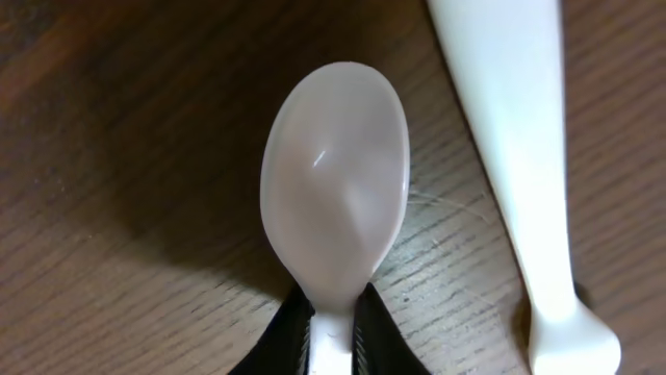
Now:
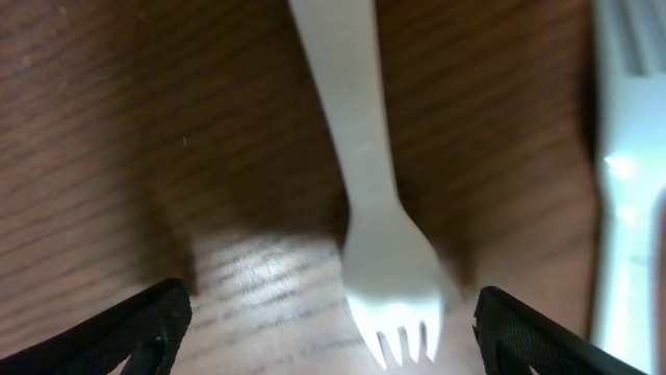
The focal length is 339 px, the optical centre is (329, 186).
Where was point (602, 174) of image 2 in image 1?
out of view
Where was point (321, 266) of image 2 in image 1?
[490, 346]
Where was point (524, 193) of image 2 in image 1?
out of view
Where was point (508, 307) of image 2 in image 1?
on the gripper
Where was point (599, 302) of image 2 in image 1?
out of view
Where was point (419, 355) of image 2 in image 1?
out of view
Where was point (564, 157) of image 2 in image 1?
out of view
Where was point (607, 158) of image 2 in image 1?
out of view
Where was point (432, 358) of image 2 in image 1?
out of view
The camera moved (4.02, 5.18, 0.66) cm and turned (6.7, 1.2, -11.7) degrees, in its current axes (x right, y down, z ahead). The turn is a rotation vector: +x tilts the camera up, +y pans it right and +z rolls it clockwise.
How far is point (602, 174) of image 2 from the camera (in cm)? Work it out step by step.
Match in image 1: out of view, so can't triangulate
Depth by eye ≈ 8.9 cm
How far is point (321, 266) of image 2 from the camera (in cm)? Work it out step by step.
Match in image 1: (490, 346)
Lens distortion: small
With the camera's turn undone = (490, 346) rotated by (-6.7, -1.2, 11.7) degrees = (450, 427)
Shift in y = 427 − 266 = 161 px
Pixels from centre = 427 − 186 = 241 px
Depth = (focal length × move down − pixels from centre × move ahead) / shift = (339 × 5.18 − 241 × 0.66) / 161 = (1756.02 − 159.06) / 161 = 1596.96 / 161 = 9.9 cm
